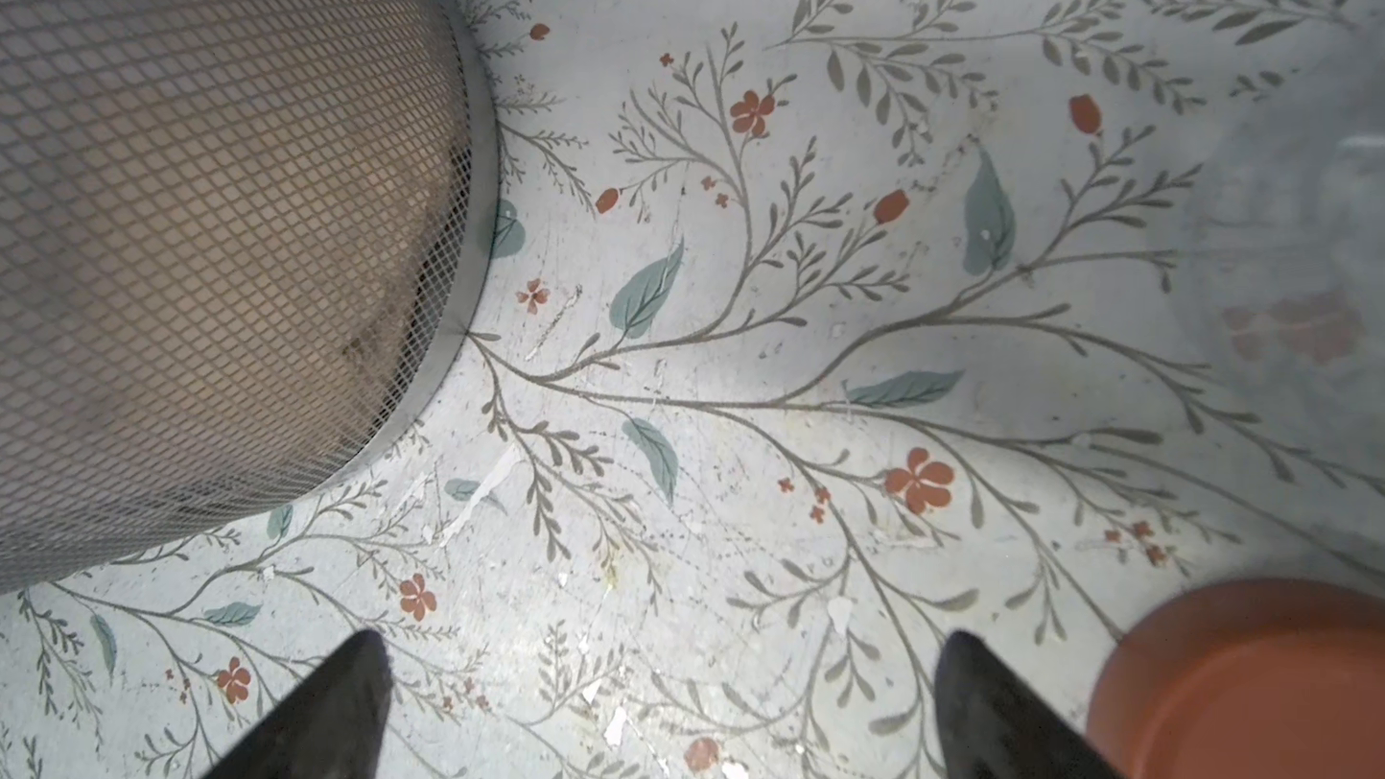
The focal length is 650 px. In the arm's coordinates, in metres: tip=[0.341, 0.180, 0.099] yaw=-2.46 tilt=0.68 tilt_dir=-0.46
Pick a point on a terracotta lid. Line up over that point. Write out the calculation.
Terracotta lid: pixel (1345, 754)
Spot straight below the gripper: (773, 546)
Gap right in the picture ≈ 0.112 m
Gap up in the picture ≈ -0.024 m
Picture right, in the arm's axes = (cos(yaw), sin(yaw)) = (cos(-2.46), sin(-2.46)) = (-0.777, -0.630)
Picture up, in the arm's axes = (-sin(yaw), cos(yaw)) = (0.630, -0.777)
Move = gap right × picture right + gap up × picture up = 0.112 × (-0.777, -0.630) + (-0.024) × (0.630, -0.777) = (-0.102, -0.052) m
New position = tip + move = (0.341, 0.180) + (-0.102, -0.052) = (0.239, 0.128) m
Length of the move = √((-0.102)² + (-0.052)²) = 0.114 m
Lined up to begin with (within 0.02 m)? 0.114 ≥ 0.02, so no
